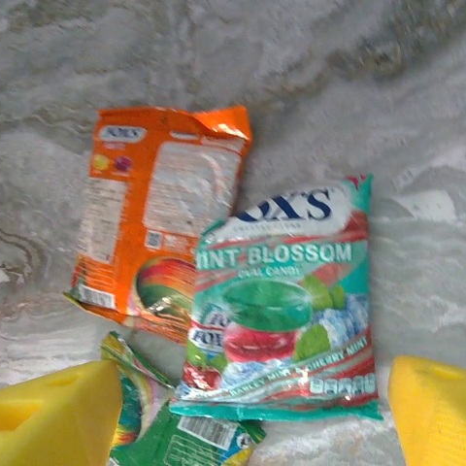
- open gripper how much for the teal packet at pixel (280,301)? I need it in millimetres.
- 103 millimetres
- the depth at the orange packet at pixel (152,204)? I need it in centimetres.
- 26.1 centimetres
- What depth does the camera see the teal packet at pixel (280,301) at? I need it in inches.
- 8.7 inches
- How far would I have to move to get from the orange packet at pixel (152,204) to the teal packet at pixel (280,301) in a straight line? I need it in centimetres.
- 11.1 centimetres
